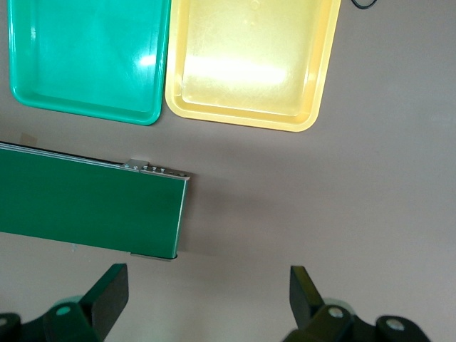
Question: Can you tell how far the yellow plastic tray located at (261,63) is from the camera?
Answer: 480 millimeters

